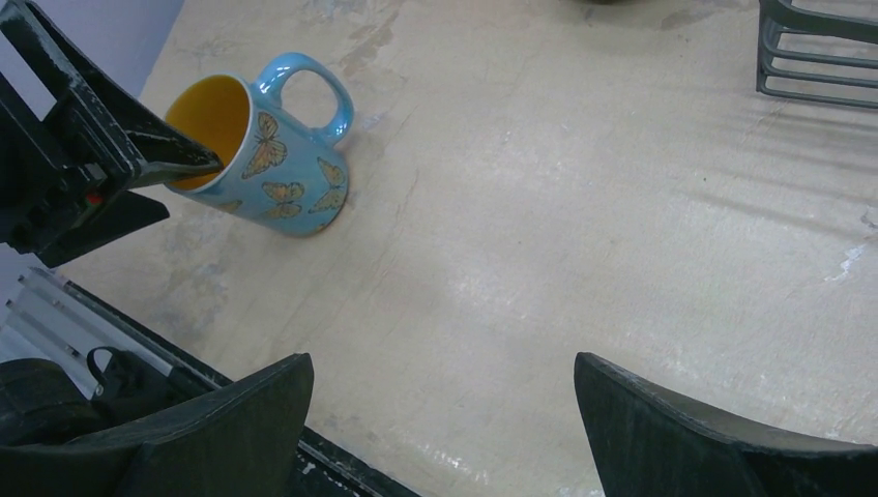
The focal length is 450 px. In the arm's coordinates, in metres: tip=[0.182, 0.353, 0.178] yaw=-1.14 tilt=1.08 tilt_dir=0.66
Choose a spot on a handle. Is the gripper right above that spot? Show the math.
Handle: pixel (291, 62)
Going straight down, the gripper lands at: (539, 379)
Error right in the picture ≈ -0.128 m
Error up in the picture ≈ 0.202 m
Picture right, in the arm's axes = (cos(yaw), sin(yaw)) = (cos(-1.14), sin(-1.14)) = (0.418, -0.909)
Picture up, in the arm's axes = (-sin(yaw), cos(yaw)) = (0.909, 0.418)
Move = error right × picture right + error up × picture up = -0.128 × (0.418, -0.909) + 0.202 × (0.909, 0.418) = (0.130, 0.201) m
Goal = tip + move = (0.182, 0.353) + (0.130, 0.201) = (0.312, 0.554) m
Distance to move = √(0.130² + 0.201²) = 0.239 m
Lined up (within 0.02 m)? 0.239 ≥ 0.02, so no
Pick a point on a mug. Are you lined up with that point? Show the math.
Mug: pixel (279, 185)
Going straight down, the gripper lands at: (539, 379)
Error right in the picture ≈ -0.152 m
Error up in the picture ≈ 0.128 m
Picture right, in the arm's axes = (cos(yaw), sin(yaw)) = (cos(-1.14), sin(-1.14)) = (0.418, -0.909)
Picture up, in the arm's axes = (-sin(yaw), cos(yaw)) = (0.909, 0.418)
Move = error right × picture right + error up × picture up = -0.152 × (0.418, -0.909) + 0.128 × (0.909, 0.418) = (0.053, 0.192) m
Goal = tip + move = (0.182, 0.353) + (0.053, 0.192) = (0.235, 0.545) m
Distance to move = √(0.053² + 0.192²) = 0.199 m
Lined up (within 0.02 m)? 0.199 ≥ 0.02, so no
